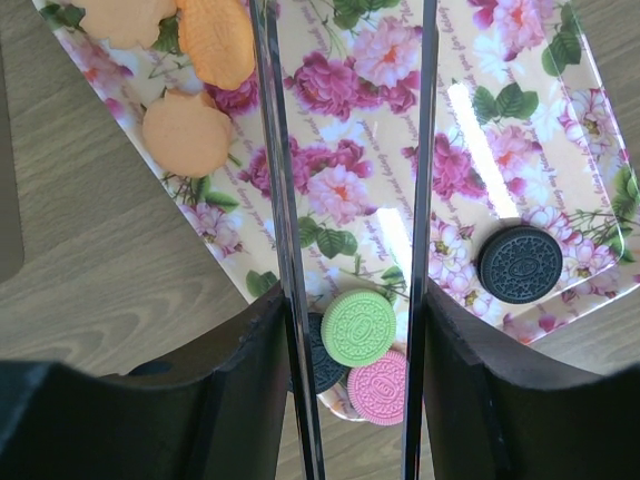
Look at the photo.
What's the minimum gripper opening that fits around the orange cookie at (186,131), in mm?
42
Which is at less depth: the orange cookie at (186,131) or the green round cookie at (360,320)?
orange cookie
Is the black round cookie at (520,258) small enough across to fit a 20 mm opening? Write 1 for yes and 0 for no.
0
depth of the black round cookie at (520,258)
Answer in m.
0.239
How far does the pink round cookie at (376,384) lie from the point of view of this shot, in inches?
10.2
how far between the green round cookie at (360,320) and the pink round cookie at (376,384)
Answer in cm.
4.6
